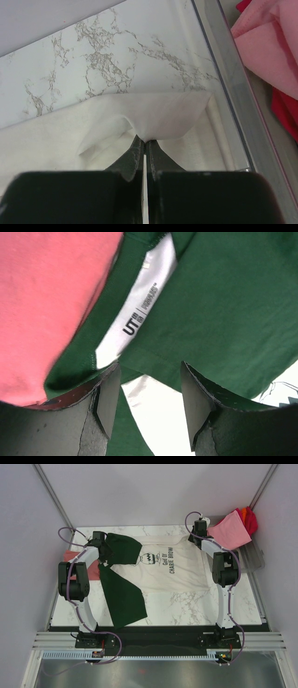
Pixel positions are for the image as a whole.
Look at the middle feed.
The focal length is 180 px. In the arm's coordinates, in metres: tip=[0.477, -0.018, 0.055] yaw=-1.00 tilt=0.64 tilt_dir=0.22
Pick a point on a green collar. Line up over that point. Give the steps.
Green collar: at (157, 368)
Where the gripper would land: (141, 355)
Error right in the image ~ 0.016 m
Error up in the image ~ -0.016 m
Image right, in the arm's axes = (cos(yaw), sin(yaw)) = (cos(-1.00), sin(-1.00)) = (0.540, -0.841)
Image up, in the arm's axes = (-sin(yaw), cos(yaw)) = (0.841, 0.540)
Move = error right * image right + error up * image up = 0.016 * (0.540, -0.841) + (-0.016) * (0.841, 0.540) = (-0.005, -0.022) m
Goal = tip + move = (0.477, -0.018) + (-0.005, -0.022) = (0.472, -0.040) m
Length of the move = sqrt((-0.005)**2 + (-0.022)**2) = 0.023 m
Lined up already (within 0.02 m)? 0.023 >= 0.02, so no
